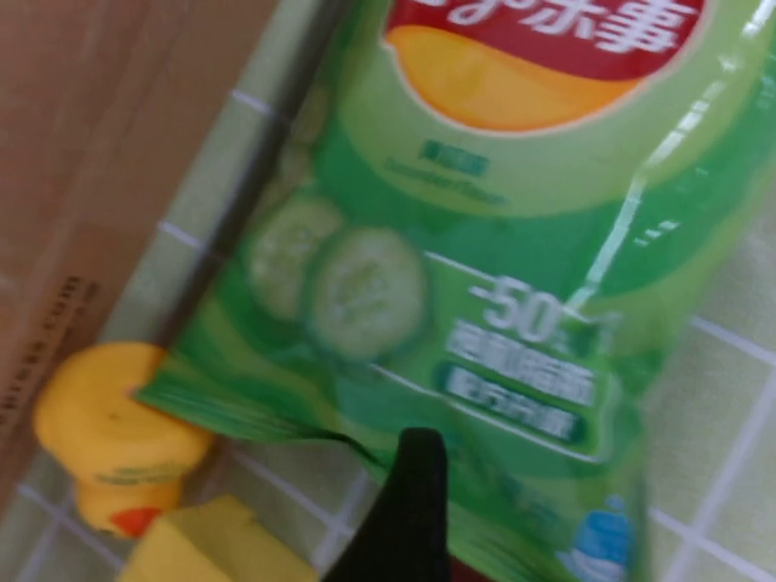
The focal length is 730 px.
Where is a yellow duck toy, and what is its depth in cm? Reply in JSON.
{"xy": [109, 424], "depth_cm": 19.8}
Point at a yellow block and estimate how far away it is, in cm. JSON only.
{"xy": [207, 545], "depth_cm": 19.3}
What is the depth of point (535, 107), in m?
0.164
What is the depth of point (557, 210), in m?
0.163
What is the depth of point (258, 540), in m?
0.207
